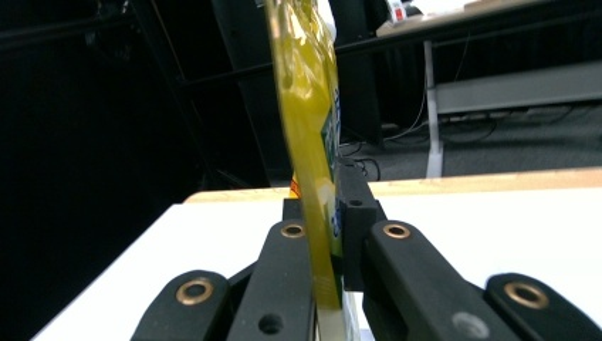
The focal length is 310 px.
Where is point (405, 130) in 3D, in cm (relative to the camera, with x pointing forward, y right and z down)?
(198.5, 67.5, -25.9)

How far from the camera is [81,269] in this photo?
37.89 inches

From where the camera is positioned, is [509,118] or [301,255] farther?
[509,118]

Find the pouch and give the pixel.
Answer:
[308, 142]

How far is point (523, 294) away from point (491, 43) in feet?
6.062

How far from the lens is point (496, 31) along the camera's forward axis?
1.497 m

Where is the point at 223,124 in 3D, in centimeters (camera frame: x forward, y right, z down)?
(148.3, -36.9, -22.0)

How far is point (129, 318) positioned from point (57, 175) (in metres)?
0.782

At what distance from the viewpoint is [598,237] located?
279mm

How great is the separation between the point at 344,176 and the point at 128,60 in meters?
1.324

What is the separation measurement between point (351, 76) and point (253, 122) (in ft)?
1.833

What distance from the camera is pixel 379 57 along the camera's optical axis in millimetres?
1835

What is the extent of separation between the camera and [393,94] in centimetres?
191.1

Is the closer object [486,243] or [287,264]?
[287,264]

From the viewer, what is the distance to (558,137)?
153.9 cm

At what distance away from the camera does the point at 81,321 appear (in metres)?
0.378

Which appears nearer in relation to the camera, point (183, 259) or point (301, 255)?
point (301, 255)

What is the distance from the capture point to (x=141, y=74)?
1.212 meters
